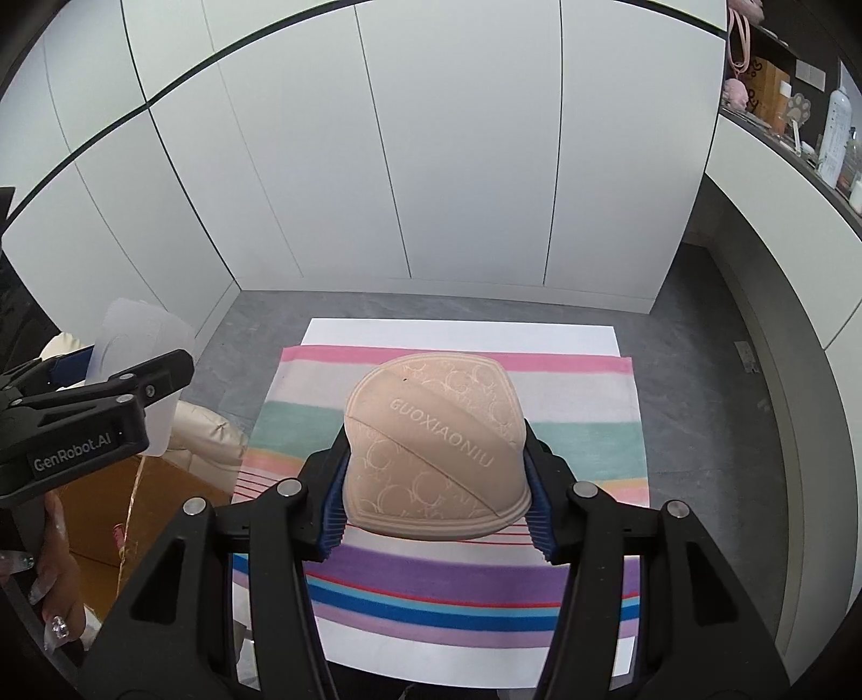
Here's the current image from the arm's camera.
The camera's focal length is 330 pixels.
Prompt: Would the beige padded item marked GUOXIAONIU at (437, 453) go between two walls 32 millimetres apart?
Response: nope

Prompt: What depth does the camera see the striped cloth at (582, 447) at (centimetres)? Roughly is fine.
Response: Estimated at 40 centimetres.

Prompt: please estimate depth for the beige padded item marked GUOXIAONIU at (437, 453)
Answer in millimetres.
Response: About 91 millimetres.

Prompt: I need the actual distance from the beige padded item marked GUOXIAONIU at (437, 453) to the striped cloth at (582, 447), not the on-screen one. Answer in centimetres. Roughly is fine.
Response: About 38 centimetres apart.

